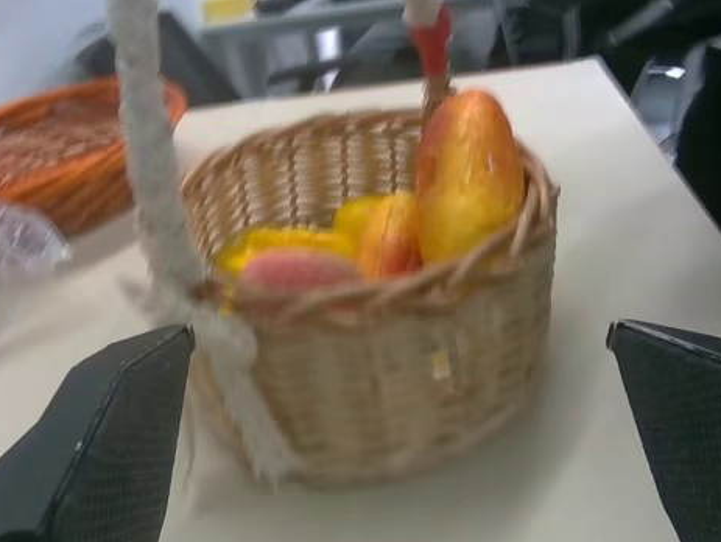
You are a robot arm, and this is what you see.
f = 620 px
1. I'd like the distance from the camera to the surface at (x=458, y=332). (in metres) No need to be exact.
Close to 0.23 metres.
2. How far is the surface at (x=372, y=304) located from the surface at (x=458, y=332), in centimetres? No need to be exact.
Just about 4 centimetres.
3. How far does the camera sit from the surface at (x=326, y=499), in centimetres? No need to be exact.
Somewhere near 25 centimetres.
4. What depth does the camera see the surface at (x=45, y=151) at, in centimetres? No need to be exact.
I'd estimate 64 centimetres.
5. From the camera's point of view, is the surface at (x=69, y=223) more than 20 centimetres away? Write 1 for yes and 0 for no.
1
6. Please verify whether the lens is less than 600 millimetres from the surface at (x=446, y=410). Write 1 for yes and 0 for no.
1
